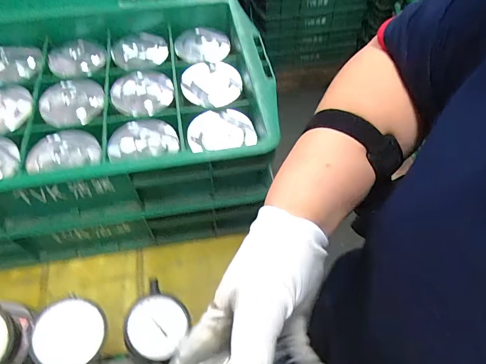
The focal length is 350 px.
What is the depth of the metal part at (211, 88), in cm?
50.2
